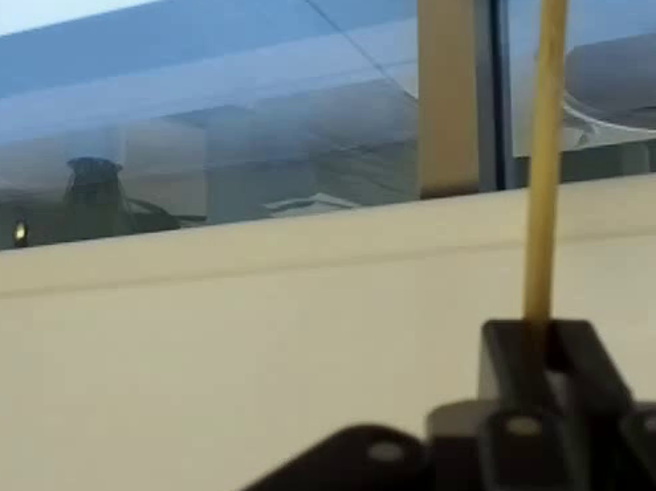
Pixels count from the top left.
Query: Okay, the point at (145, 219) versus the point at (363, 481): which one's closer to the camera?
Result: the point at (363, 481)
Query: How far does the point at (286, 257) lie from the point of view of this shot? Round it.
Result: 71 cm
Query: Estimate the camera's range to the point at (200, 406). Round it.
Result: 71 cm
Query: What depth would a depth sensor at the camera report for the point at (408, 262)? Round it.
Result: 66 cm
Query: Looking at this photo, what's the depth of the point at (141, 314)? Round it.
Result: 75 cm
